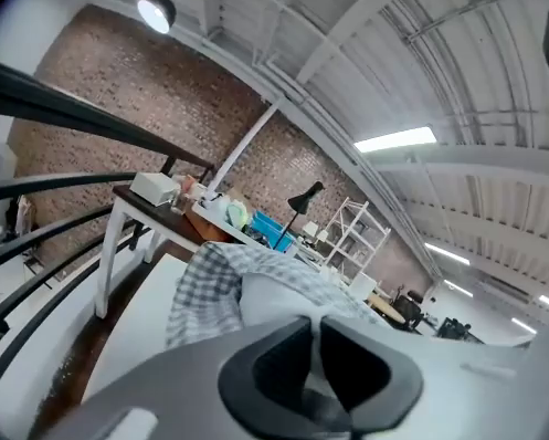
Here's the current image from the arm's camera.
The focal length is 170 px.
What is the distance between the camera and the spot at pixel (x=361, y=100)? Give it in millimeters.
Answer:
About 1939 mm.
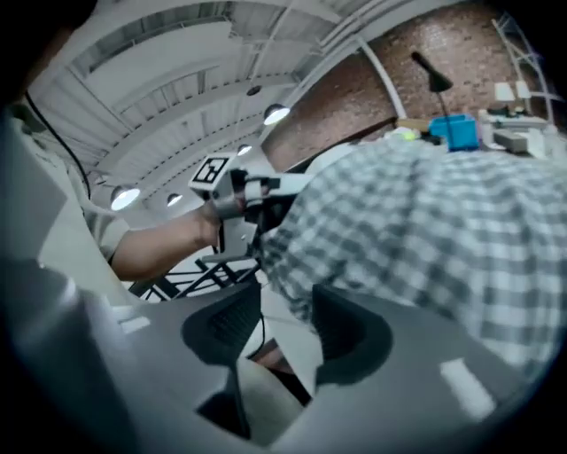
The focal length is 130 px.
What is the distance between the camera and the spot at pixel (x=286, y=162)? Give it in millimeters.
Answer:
About 5416 mm.
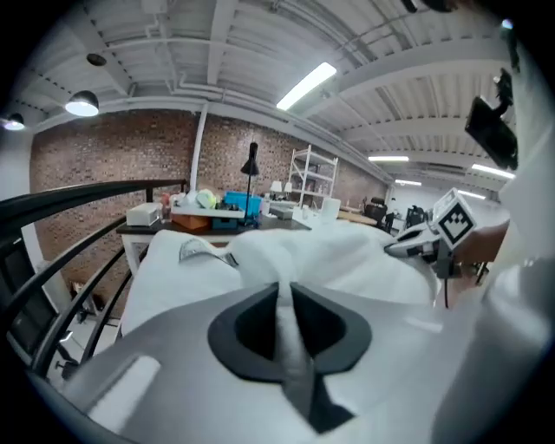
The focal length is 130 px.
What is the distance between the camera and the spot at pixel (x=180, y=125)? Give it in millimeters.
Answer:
About 1894 mm.
